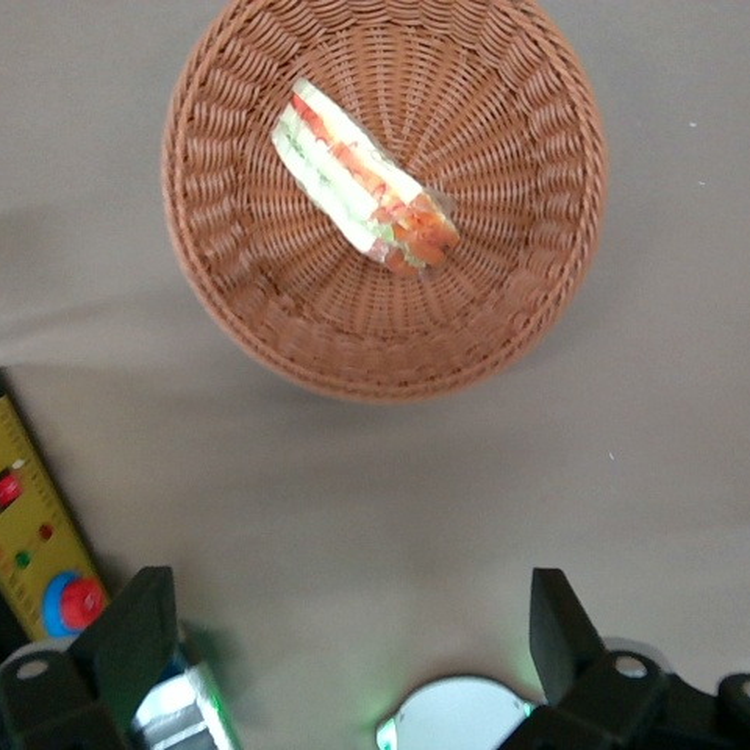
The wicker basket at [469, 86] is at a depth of forty-one centimetres.
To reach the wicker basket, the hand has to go right.
